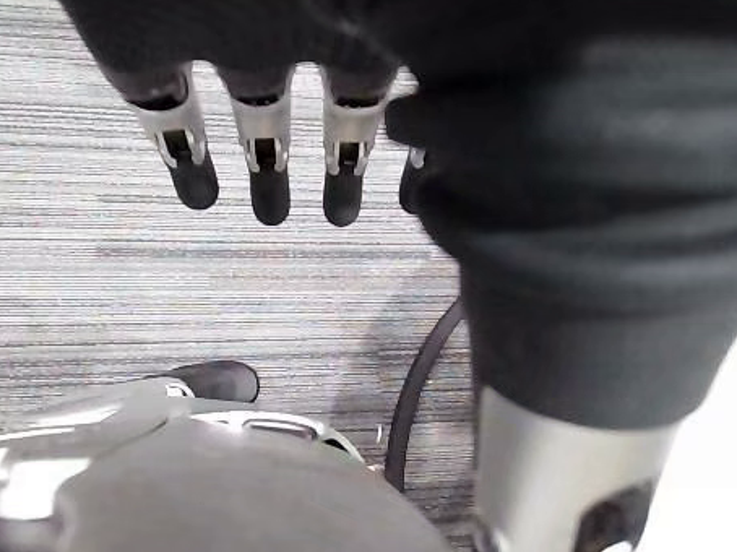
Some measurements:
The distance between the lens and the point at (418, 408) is 62.4 cm.
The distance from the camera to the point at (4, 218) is 54.6 cm.
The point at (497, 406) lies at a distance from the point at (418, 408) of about 57.8 cm.
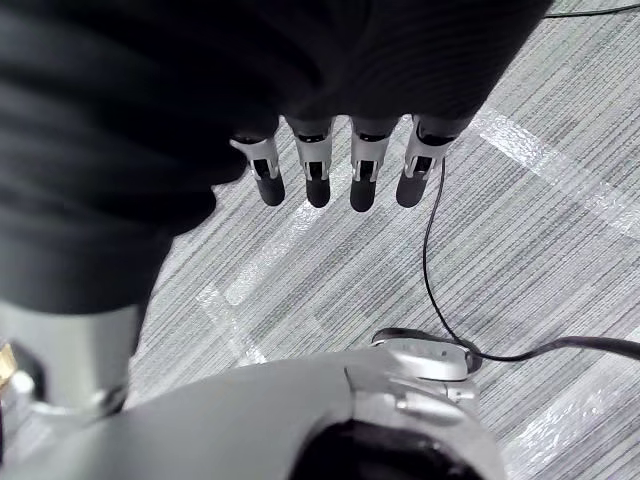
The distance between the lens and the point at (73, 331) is 6.1 cm.
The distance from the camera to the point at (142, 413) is 8.0 cm.
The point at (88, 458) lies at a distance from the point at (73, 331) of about 3.9 cm.
